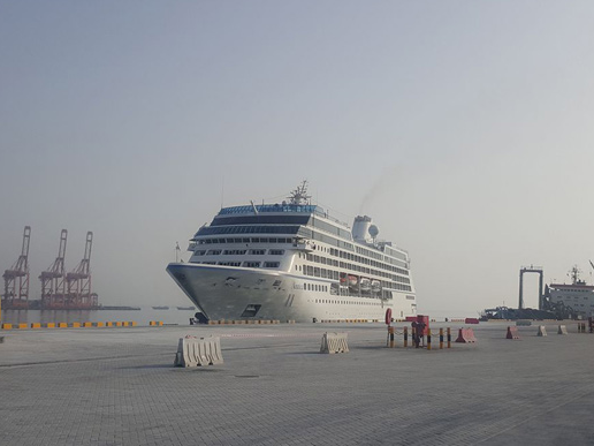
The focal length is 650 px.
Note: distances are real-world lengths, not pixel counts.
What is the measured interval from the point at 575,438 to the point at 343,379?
8.01 meters

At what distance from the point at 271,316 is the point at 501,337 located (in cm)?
2646

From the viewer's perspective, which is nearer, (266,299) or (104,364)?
(104,364)

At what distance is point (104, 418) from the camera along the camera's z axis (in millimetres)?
10092

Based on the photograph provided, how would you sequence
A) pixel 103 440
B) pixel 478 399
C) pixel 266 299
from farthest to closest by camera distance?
pixel 266 299
pixel 478 399
pixel 103 440

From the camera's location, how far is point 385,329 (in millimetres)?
54185

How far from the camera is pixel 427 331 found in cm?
2995

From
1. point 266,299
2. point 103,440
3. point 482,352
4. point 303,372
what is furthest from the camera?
point 266,299

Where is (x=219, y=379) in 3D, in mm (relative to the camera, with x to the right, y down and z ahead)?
(-1882, 3803, 15773)

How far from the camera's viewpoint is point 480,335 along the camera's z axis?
44004mm

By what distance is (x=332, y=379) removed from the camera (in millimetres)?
15946

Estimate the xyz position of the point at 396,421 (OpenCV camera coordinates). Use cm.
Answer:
(155, 309, 1003)

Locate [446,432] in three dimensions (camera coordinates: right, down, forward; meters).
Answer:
(2.12, 2.98, 9.12)

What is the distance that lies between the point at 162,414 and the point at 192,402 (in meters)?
1.36

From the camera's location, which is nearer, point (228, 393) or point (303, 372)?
point (228, 393)

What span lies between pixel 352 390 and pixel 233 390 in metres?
2.57

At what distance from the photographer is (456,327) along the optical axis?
6832 centimetres

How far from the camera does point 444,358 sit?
23073 mm

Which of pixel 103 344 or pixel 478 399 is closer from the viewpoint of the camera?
pixel 478 399

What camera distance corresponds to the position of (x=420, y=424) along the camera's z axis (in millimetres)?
9745

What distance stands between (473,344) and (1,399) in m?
25.9

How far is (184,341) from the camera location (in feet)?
62.3

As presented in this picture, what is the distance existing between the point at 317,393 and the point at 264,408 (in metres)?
2.31
